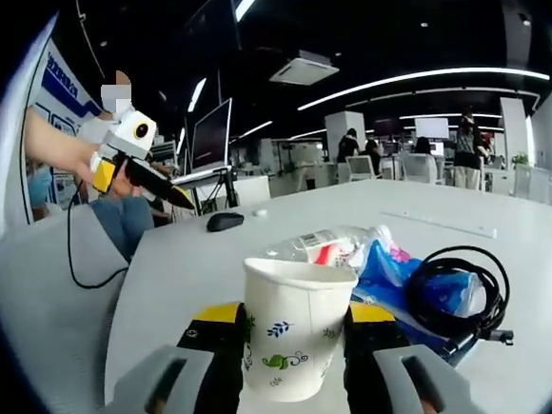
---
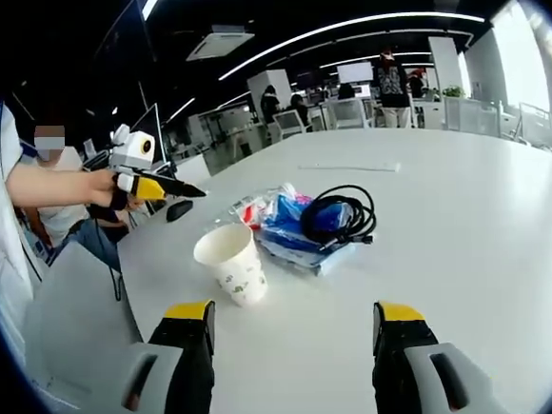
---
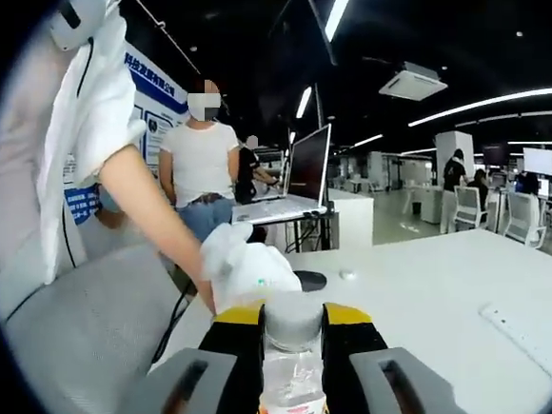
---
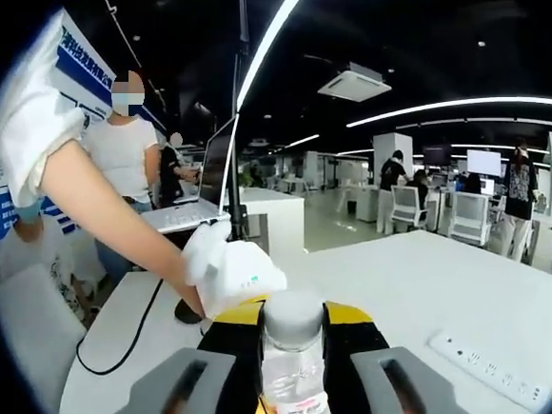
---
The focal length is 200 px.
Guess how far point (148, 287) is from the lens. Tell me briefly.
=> I'd say 39.0 centimetres.
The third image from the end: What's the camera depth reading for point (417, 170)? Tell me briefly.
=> Around 38.2 centimetres.
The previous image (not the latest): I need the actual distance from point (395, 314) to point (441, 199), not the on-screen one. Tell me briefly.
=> Best guess: 398.7 centimetres.
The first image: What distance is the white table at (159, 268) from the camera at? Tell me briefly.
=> About 30.2 centimetres from the camera.
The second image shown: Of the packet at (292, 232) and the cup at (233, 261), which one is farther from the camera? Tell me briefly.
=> That would be the packet.
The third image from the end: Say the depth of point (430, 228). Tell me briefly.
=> The camera is 22.4 centimetres from point (430, 228).
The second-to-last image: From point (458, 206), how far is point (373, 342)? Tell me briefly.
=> Best guess: 309.8 centimetres.
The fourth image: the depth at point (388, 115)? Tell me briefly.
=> About 361.1 centimetres.
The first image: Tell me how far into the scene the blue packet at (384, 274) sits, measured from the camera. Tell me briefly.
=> Looks like 17.0 centimetres.
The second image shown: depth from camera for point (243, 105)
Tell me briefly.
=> I'd say 509.4 centimetres.
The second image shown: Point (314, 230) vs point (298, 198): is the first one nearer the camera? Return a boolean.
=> true
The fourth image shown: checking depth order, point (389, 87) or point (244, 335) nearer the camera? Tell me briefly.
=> Closer: point (244, 335)
